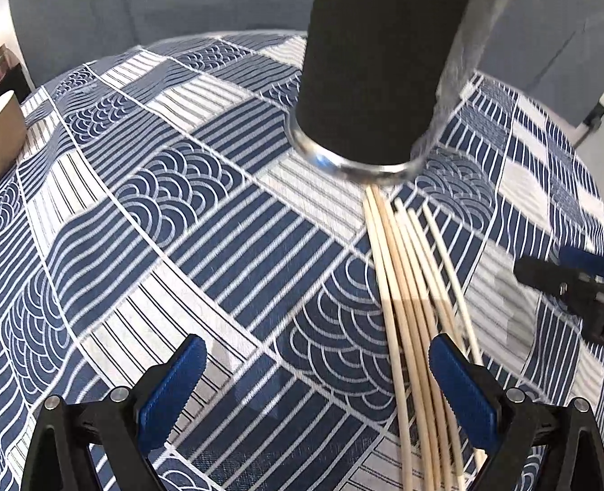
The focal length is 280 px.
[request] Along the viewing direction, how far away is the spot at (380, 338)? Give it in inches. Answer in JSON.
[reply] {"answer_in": 5.4}
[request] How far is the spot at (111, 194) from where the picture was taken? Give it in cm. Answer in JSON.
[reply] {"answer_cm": 15.9}
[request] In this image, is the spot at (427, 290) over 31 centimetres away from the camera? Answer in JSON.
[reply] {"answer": false}
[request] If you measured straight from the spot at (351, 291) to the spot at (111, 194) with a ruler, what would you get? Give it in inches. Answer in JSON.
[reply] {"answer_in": 6.8}
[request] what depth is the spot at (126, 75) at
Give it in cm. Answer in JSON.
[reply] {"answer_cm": 23.3}
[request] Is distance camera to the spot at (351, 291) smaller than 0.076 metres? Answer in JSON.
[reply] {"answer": false}
